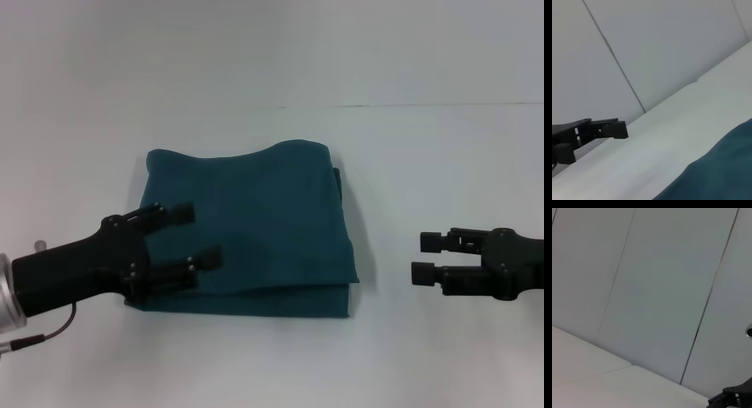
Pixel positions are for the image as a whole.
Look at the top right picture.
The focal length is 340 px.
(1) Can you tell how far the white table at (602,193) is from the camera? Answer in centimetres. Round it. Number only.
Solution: 65
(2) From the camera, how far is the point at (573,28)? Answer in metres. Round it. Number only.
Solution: 0.85
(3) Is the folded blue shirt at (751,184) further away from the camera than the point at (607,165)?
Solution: No
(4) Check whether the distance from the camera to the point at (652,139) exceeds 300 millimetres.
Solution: Yes
